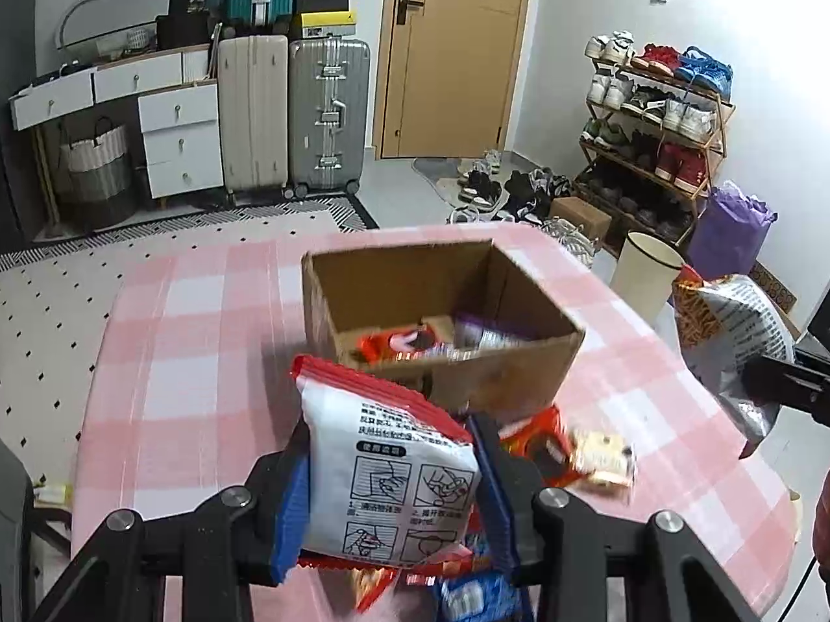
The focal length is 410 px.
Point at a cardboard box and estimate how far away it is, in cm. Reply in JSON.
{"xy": [368, 290], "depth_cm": 47.5}
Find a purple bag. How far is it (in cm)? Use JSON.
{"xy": [732, 228], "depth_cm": 127.2}
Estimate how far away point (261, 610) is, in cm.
24.7
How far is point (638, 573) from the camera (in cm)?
6.1
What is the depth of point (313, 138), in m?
1.843
